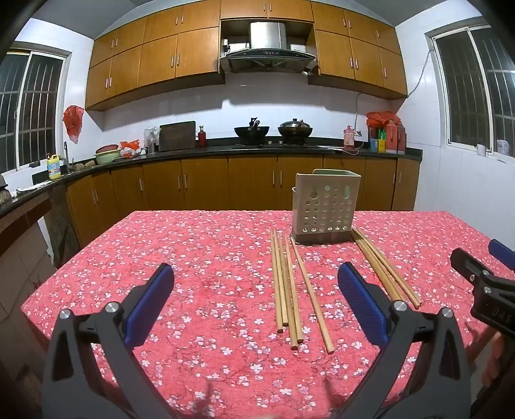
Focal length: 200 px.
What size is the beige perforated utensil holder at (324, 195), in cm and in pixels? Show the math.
Real size ≈ 15.8 cm
Edge pixels: (325, 243), (326, 169)
Apparent size = √((326 - 325)² + (243 - 169)²) = 74 px
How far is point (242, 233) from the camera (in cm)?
44.5
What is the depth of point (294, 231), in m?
0.410
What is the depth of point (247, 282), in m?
0.290
